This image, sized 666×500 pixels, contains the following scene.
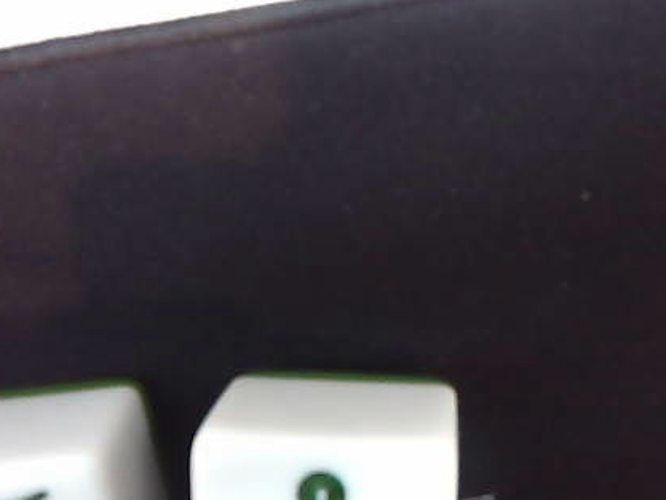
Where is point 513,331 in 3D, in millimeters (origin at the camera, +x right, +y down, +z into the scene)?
(28, 13, 109)

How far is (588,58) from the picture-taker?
0.10 metres

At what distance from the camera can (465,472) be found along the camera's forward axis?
118 mm

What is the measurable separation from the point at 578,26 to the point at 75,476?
8.7 centimetres

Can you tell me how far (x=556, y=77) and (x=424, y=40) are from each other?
1.9cm

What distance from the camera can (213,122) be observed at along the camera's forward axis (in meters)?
0.10

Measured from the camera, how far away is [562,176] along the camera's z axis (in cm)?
10.0

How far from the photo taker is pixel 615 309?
10.7 centimetres

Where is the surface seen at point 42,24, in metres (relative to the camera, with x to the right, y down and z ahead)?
(-0.037, -0.029, 0.098)

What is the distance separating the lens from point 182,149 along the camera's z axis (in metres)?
0.10

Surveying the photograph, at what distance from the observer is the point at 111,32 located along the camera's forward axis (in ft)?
0.32

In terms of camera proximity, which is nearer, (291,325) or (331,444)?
(331,444)

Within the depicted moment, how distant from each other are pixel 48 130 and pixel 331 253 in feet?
0.14

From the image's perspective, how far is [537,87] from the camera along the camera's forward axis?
0.10m

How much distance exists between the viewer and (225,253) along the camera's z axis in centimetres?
10.7

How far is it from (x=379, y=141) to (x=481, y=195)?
0.02m

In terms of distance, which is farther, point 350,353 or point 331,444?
point 350,353

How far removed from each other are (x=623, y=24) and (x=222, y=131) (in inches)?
2.18

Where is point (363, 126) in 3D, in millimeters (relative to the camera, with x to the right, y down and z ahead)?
(4, -17, 99)
